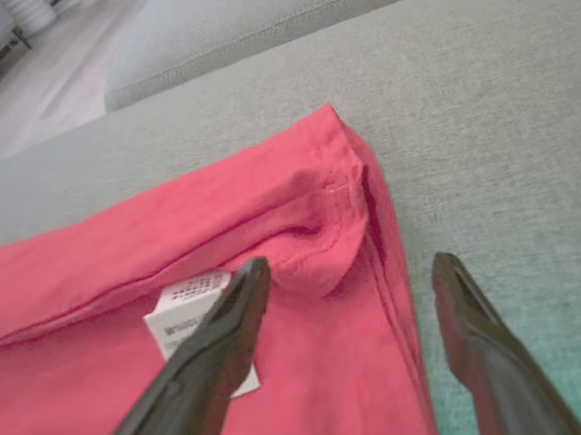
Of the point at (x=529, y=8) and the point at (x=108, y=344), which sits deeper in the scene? The point at (x=529, y=8)
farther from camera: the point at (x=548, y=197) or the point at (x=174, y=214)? The point at (x=174, y=214)
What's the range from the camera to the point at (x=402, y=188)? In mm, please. 154 mm
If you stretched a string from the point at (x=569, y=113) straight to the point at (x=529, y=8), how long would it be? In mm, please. 96 mm
